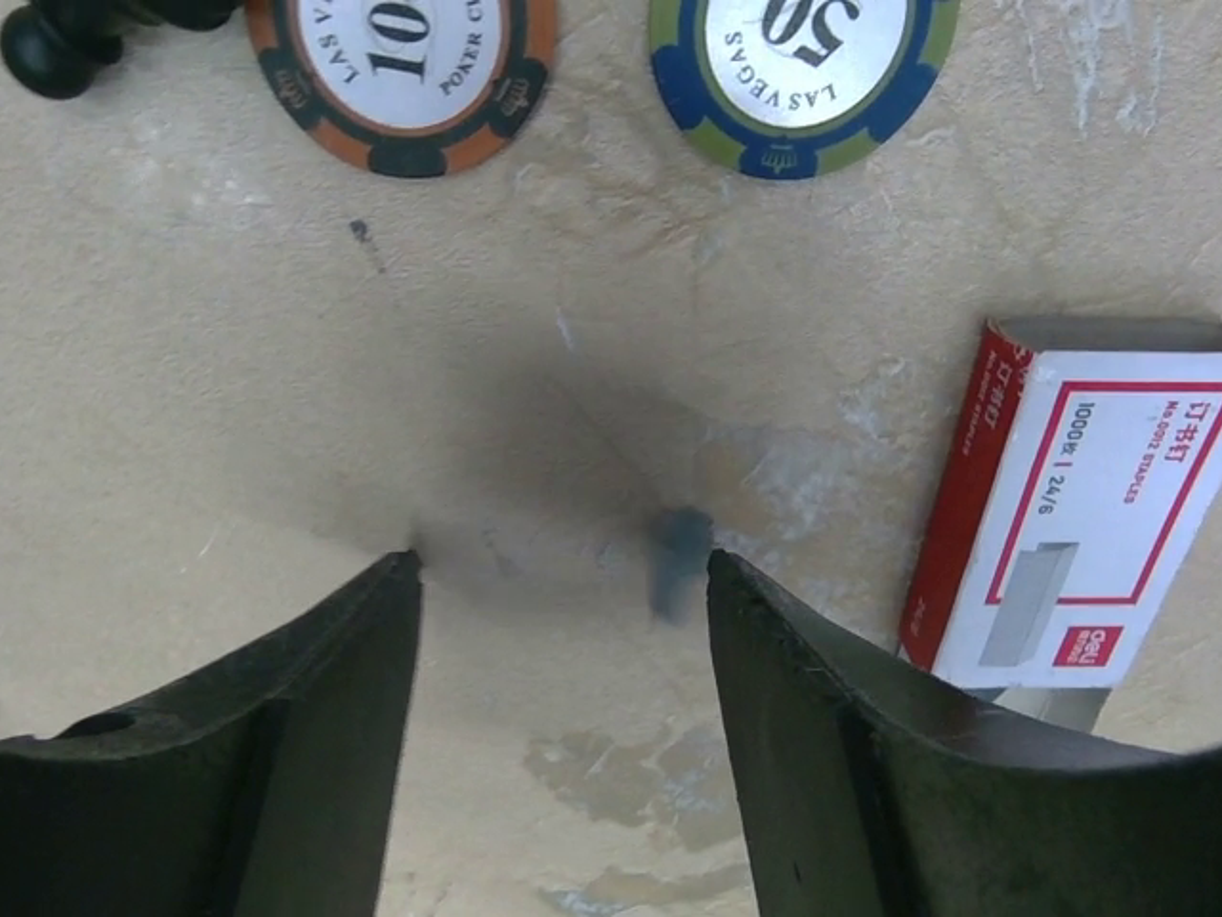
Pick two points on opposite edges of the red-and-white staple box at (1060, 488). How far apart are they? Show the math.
Actual size ≈ 4.3 cm
Edge pixels: (953, 438), (1188, 549)
Size in pixels = √((1188 - 953)² + (549 - 438)²) = 260 px
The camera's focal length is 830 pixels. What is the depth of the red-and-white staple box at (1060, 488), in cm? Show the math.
Depth = focal length × actual size / size in pixels = 830 × 4.3 / 260 = 13.7 cm
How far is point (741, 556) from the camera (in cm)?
14.2
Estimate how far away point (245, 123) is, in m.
0.114
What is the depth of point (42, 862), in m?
0.048
